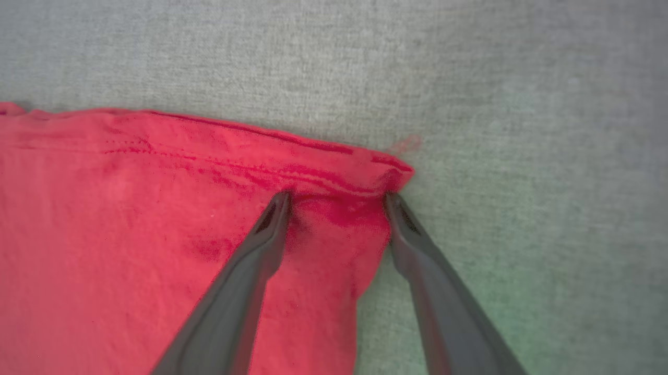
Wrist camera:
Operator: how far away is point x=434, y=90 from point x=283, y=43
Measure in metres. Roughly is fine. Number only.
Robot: 0.07
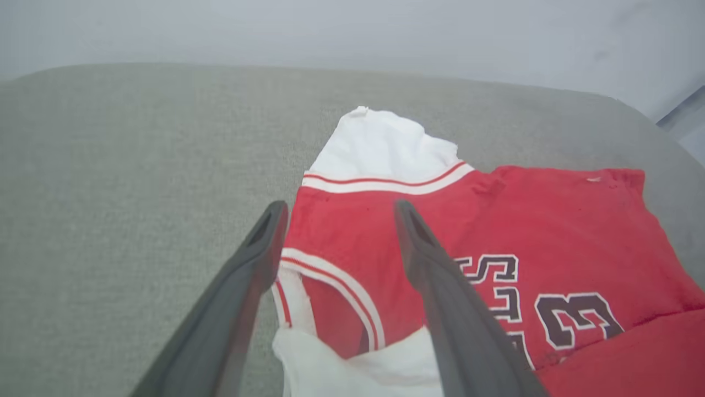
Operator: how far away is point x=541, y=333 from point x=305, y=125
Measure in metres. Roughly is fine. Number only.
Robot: 0.29
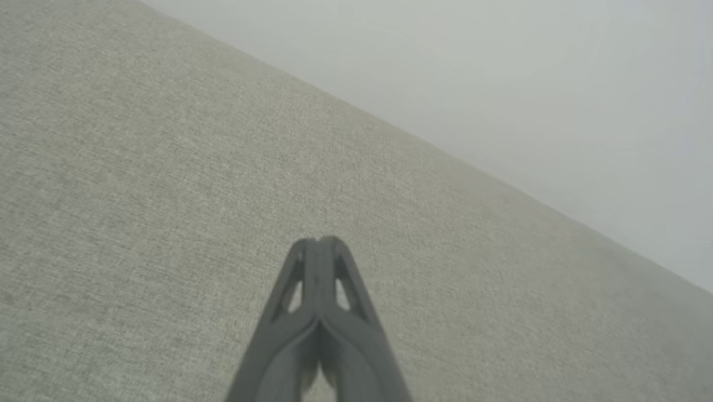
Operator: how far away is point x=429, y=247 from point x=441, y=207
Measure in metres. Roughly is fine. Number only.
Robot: 0.06
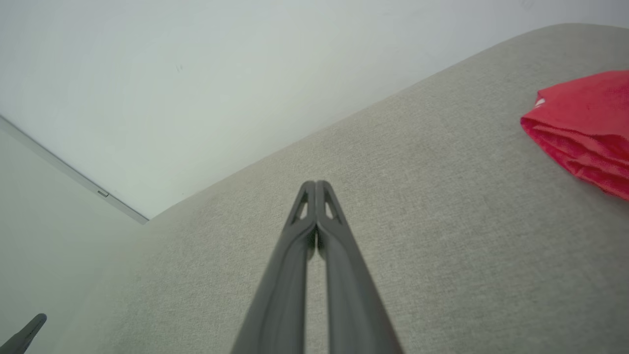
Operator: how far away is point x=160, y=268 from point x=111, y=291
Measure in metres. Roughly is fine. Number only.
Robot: 0.16
